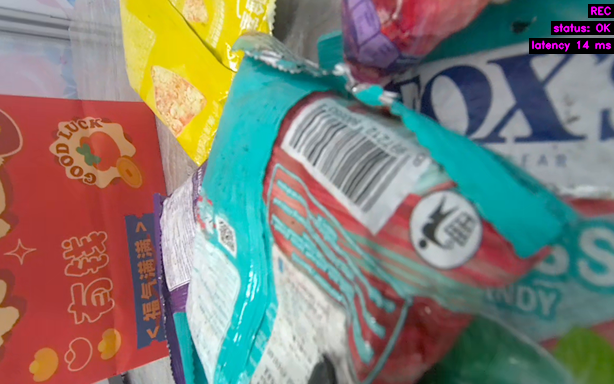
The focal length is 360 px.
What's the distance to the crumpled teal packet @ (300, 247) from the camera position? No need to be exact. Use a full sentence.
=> The z-distance from the camera to the crumpled teal packet @ (300, 247) is 9 cm.
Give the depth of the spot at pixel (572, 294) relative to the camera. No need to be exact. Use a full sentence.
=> The camera sees the spot at pixel (572, 294) at a depth of 6 cm.
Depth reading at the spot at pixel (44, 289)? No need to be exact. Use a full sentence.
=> Seen from the camera, the spot at pixel (44, 289) lies at a depth of 26 cm.
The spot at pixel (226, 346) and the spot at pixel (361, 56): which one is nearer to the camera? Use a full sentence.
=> When the spot at pixel (226, 346) and the spot at pixel (361, 56) are compared by distance to the camera, the closer is the spot at pixel (361, 56).
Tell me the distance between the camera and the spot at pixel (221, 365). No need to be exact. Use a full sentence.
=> The range from the camera to the spot at pixel (221, 365) is 14 cm.
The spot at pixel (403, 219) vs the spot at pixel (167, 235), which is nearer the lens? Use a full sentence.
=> Depth-wise, of the spot at pixel (403, 219) and the spot at pixel (167, 235), the nearer is the spot at pixel (403, 219).
